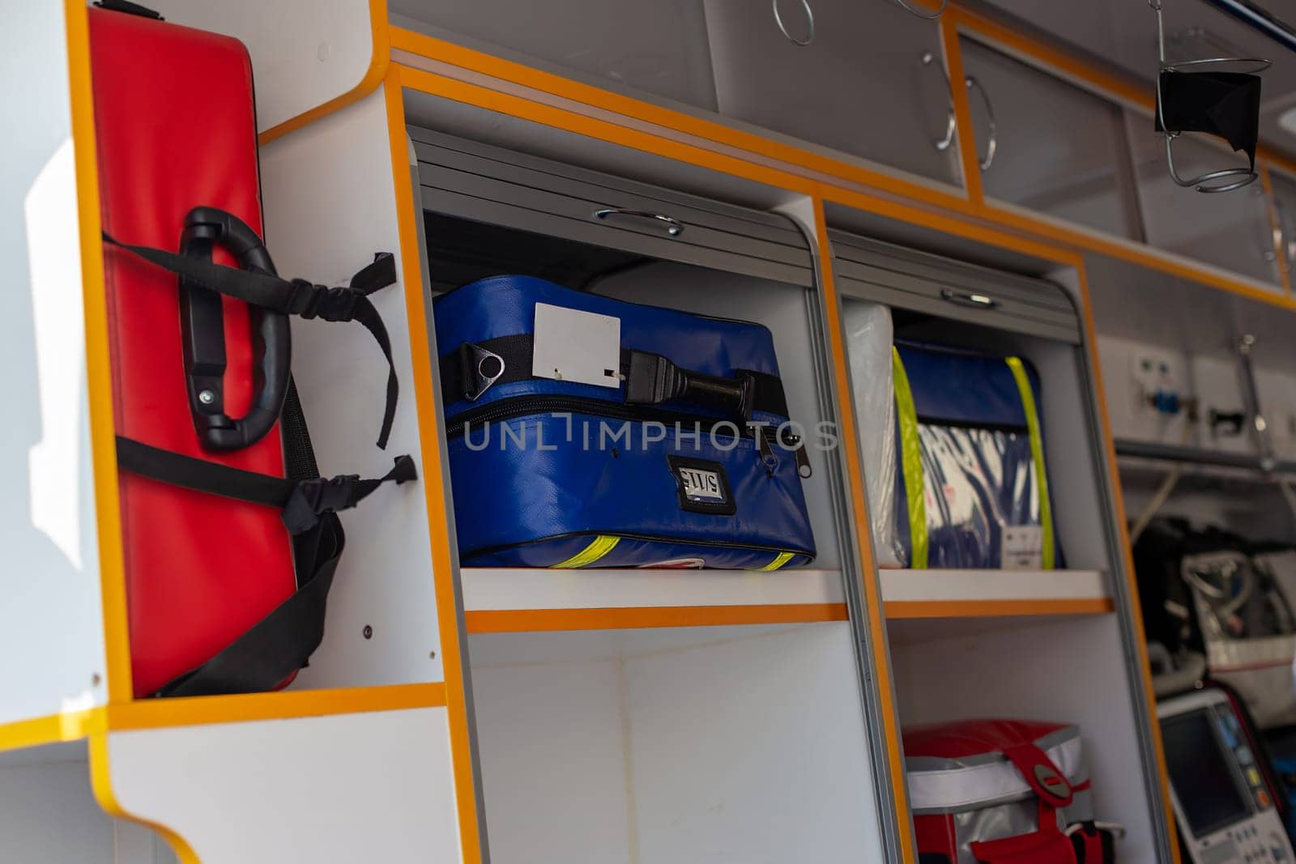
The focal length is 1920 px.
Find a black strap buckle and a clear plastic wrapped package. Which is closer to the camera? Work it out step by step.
Black strap buckle: at (337, 494), depth: about 165.9 cm
Clear plastic wrapped package: at (876, 420), depth: about 228.1 cm
Comparison: 165.9 < 228.1
Closer to the camera: black strap buckle
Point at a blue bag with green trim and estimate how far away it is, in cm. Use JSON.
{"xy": [615, 434], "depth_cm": 189.3}
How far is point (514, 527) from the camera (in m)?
1.825
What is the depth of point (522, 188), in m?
1.880
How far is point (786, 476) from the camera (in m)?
2.069
